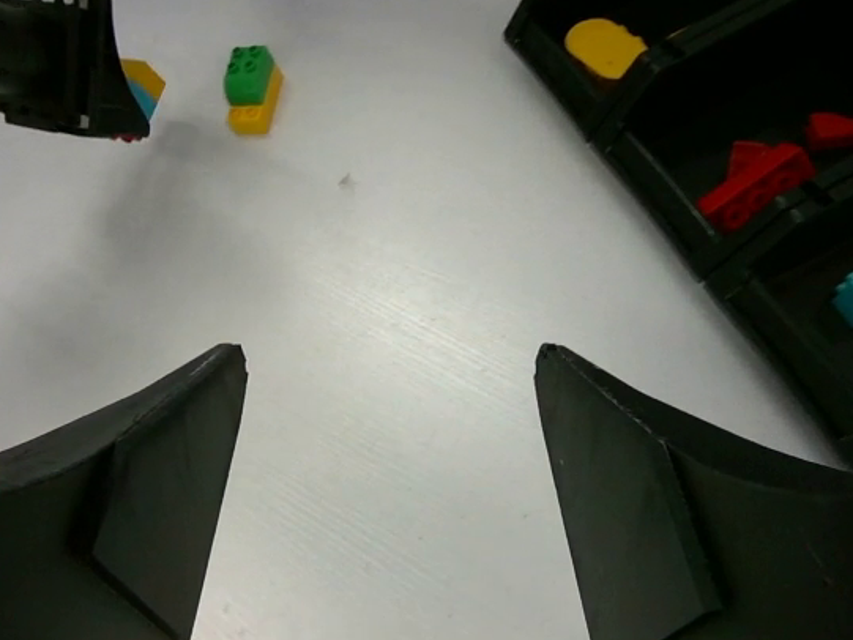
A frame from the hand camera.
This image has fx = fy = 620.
the yellow brick at x=251, y=122 lateral offset from the fingertips: 11.6 centimetres left
the square green plastic brick at x=246, y=79 left-right relation to gripper: left
fingers to the yellow brick at x=251, y=122 forward along the gripper's pointing direction: 35.2 centimetres
